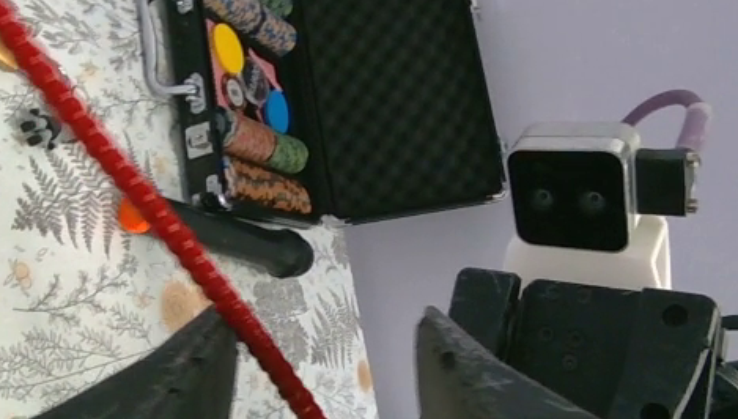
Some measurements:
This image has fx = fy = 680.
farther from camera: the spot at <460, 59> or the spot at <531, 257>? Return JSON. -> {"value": "spot at <460, 59>"}
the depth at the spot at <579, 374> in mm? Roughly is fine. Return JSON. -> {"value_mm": 214}
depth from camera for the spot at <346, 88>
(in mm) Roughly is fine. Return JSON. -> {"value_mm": 810}
